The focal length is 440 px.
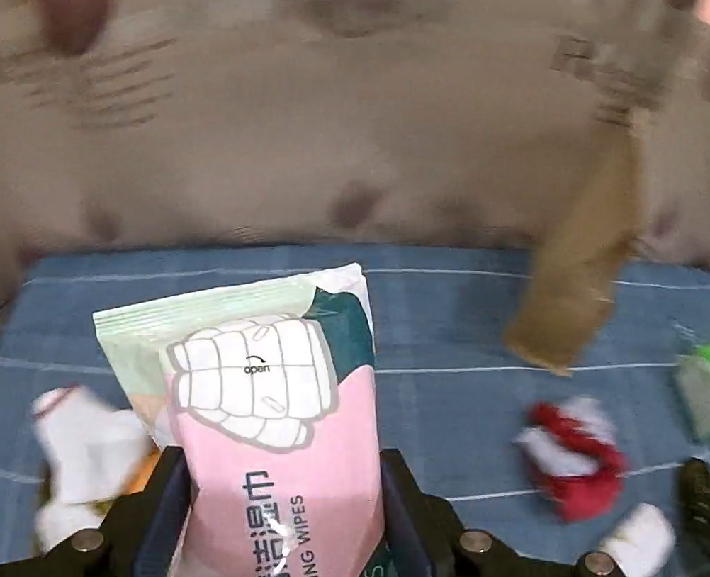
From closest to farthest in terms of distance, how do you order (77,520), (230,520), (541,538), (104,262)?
(230,520) < (77,520) < (541,538) < (104,262)

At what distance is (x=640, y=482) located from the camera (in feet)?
1.153

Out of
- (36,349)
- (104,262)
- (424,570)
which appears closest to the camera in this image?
(424,570)

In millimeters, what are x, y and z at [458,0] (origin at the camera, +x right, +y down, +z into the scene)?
(96, -238, 296)

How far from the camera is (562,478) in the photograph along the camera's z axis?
31.9 cm

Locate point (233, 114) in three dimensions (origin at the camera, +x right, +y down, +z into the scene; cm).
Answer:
(-10.4, -16.1, 36.2)

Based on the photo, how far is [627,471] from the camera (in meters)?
0.359

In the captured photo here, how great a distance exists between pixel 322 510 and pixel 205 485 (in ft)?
0.097

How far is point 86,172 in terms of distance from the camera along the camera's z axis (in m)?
0.382

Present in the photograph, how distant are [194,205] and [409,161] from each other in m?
0.230

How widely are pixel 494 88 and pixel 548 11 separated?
0.097 m

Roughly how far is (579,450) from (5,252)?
709 mm

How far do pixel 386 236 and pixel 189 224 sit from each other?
8.92 inches

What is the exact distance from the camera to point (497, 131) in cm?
40.2

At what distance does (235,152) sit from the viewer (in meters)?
0.395

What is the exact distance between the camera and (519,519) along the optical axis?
0.327 m

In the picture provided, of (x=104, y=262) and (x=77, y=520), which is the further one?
(x=104, y=262)

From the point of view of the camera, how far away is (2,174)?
1.175 ft

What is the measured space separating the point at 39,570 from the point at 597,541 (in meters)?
0.434

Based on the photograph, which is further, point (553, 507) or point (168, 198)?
point (168, 198)

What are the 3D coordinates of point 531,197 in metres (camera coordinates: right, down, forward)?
(0.207, -0.108, 0.468)

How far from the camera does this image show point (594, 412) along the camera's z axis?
1.317 ft
